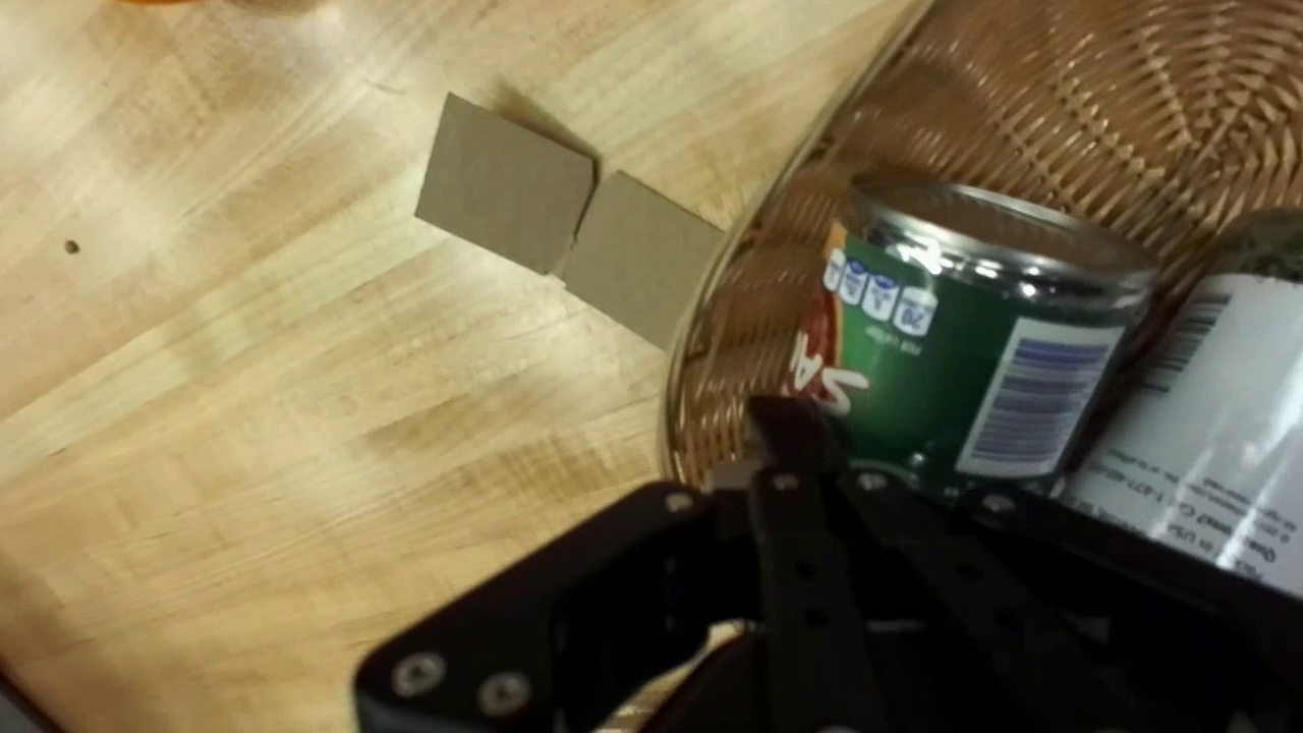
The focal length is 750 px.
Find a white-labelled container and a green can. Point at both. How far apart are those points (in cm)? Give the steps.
White-labelled container: at (1191, 437), depth ≈ 14.3 cm
Green can: at (916, 356), depth ≈ 14.8 cm
Difference across the image ≈ 5.3 cm
Depth difference = 14.8 - 14.3 = 0.5 cm
Straight-line distance = sqrt(difference across the image^2 + depth difference^2) = sqrt(5.3^2 + 0.5^2) = 5.3 cm
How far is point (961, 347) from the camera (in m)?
0.145
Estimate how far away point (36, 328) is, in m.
0.349
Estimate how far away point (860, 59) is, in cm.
19.7
